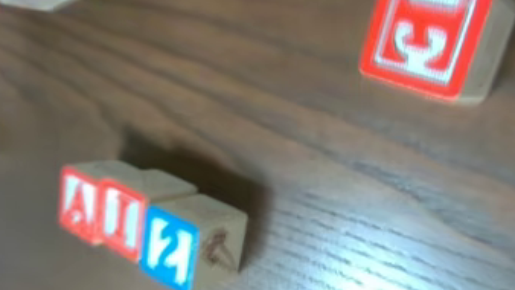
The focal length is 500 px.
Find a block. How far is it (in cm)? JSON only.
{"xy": [444, 16], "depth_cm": 12.4}
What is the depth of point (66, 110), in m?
0.27
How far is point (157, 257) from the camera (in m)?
0.20
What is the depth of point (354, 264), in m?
0.18
